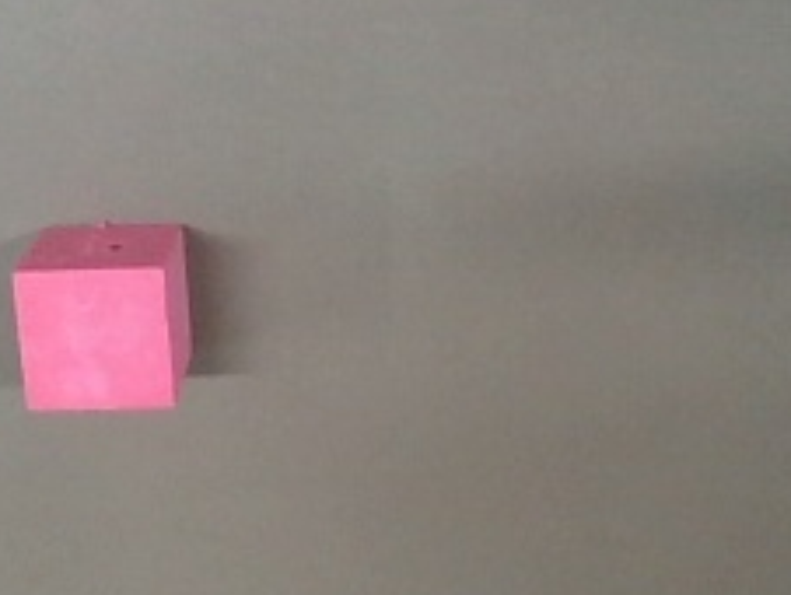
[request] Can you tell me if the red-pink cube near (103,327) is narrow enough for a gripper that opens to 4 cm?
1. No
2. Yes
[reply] 1.
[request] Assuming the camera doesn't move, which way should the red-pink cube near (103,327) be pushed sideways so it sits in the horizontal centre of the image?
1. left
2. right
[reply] 2.
